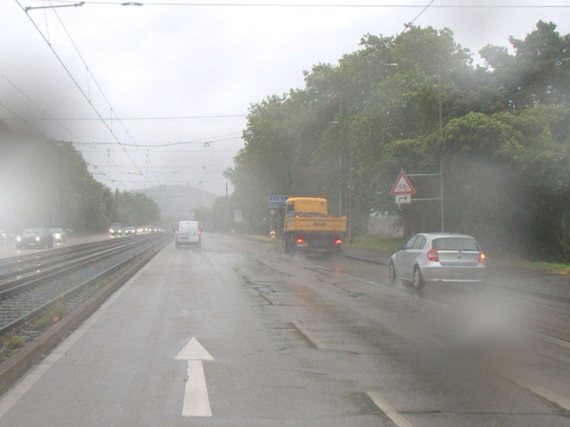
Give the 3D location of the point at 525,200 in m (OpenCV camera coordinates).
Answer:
(8.68, -0.46, 31.56)

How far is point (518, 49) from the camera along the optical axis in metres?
52.0

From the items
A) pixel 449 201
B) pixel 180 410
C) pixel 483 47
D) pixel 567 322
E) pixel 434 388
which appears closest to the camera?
pixel 180 410

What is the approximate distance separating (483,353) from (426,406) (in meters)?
3.13

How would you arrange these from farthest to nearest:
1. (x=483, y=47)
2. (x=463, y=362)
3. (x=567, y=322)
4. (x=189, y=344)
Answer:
(x=483, y=47)
(x=567, y=322)
(x=189, y=344)
(x=463, y=362)

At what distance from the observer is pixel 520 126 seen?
98.9 feet

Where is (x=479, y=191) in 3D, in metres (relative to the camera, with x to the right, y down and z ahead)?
(8.08, -0.86, 36.14)

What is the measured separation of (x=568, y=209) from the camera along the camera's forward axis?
3193cm

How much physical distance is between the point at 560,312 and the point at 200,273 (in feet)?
41.8

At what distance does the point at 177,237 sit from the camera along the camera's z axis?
55471 mm

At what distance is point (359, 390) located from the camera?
794 centimetres

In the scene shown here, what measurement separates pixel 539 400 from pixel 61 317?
779cm

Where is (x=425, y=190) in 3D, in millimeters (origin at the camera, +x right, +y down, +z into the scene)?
(6975, -1086, 43020)

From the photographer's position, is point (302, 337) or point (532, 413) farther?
point (302, 337)

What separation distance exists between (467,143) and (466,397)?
23.9m

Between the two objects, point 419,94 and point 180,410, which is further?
point 419,94

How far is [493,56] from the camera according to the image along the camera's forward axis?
49.5 m

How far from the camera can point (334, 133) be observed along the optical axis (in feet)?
216

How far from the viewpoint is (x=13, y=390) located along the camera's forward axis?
294 inches

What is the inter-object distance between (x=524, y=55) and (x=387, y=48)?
51.2 feet

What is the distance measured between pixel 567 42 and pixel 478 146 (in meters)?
22.8

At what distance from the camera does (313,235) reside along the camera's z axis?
41491 millimetres

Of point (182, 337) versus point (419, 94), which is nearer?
point (182, 337)
